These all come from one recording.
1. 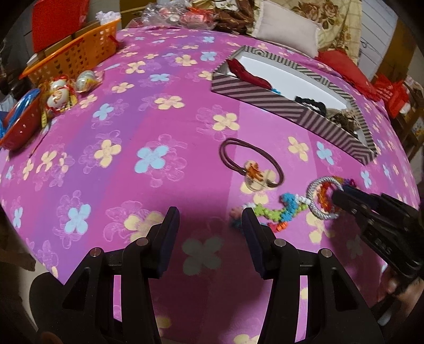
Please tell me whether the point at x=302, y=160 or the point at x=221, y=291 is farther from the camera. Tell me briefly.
The more distant is the point at x=302, y=160.
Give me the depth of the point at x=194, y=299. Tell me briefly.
That's 10.8 centimeters.
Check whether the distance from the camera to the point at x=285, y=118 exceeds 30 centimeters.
No
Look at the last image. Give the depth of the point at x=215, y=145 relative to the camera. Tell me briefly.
18.8 centimeters from the camera.
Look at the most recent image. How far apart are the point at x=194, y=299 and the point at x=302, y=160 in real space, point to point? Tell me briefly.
The distance is about 20.1 centimeters.
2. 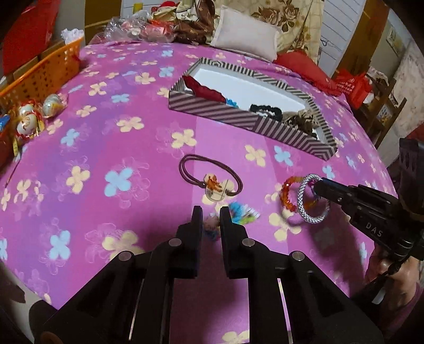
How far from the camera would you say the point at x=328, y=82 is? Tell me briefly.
59.5 centimeters or so.
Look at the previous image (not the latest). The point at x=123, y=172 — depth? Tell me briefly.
Maybe 16.1 centimeters.
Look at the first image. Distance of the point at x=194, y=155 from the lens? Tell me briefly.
It's 17.9 centimeters away.
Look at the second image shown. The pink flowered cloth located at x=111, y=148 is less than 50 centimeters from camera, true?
Yes
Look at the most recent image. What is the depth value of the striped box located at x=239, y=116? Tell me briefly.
The camera is 24.3 centimeters from the striped box located at x=239, y=116.
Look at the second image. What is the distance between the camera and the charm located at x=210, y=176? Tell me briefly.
19.3 centimeters from the camera.
